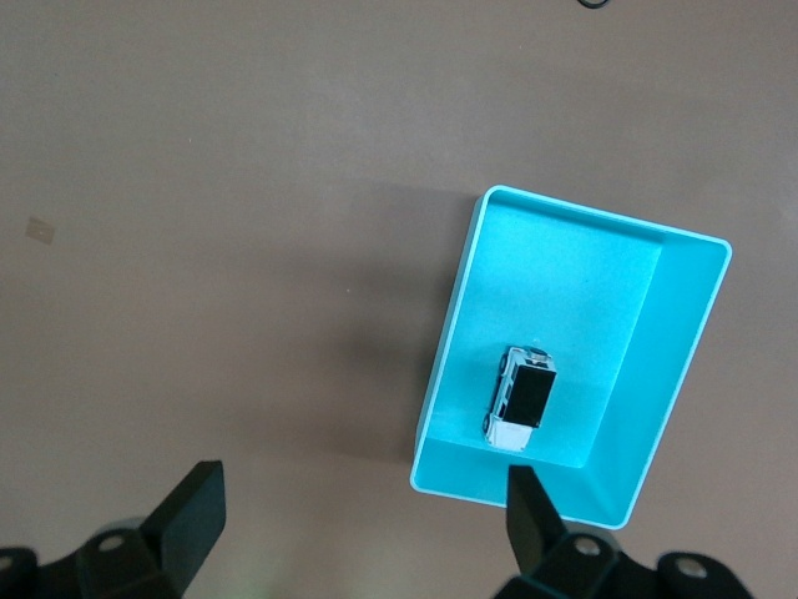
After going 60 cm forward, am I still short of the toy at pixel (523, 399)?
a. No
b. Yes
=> a.
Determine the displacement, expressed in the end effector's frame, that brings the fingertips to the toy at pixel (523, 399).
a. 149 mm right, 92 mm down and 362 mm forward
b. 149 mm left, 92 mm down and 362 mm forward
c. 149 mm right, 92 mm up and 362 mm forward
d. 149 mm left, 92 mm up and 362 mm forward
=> a.
